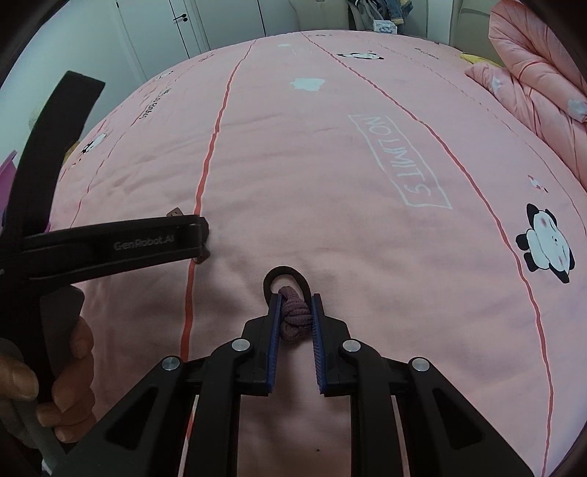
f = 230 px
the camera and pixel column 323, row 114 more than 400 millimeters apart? No
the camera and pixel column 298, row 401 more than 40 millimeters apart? Yes
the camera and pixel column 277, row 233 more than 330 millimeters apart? No
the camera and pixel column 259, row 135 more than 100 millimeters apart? Yes
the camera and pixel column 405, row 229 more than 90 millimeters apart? Yes
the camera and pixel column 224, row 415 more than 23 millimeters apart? Yes
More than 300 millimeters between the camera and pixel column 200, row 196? No
